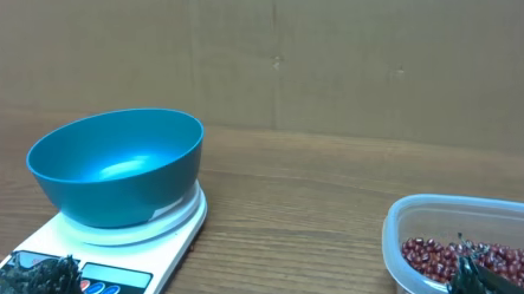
- Ignore everything else; how wide is the blue bowl seen at (112,165)? Round it.
- around 14 centimeters
- Check which of the white scale seen at (129,257) and the blue bowl seen at (112,165) is farther from the camera.
- the blue bowl
